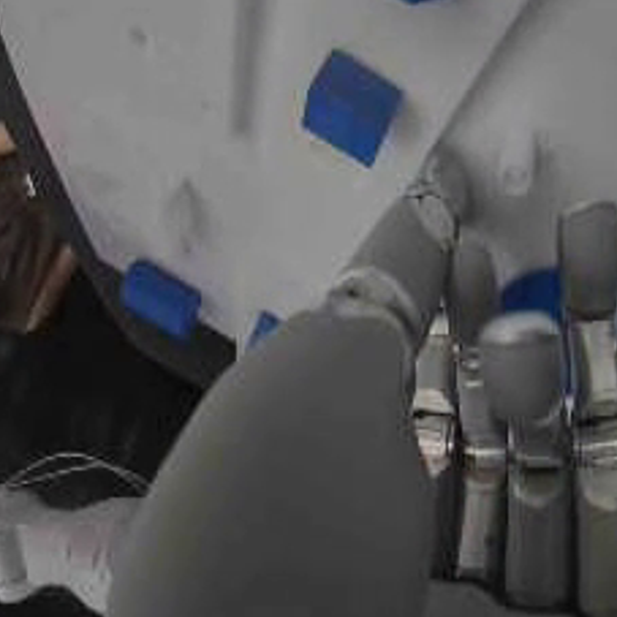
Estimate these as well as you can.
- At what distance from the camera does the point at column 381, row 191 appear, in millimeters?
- Approximately 125 mm.
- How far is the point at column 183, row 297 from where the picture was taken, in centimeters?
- 28.9 cm.
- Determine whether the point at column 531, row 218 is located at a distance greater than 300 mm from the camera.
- no
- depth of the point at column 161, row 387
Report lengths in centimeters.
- Roughly 111.9 cm.
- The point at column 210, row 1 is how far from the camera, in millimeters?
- About 96 mm.
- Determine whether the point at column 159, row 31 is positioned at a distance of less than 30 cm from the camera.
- yes
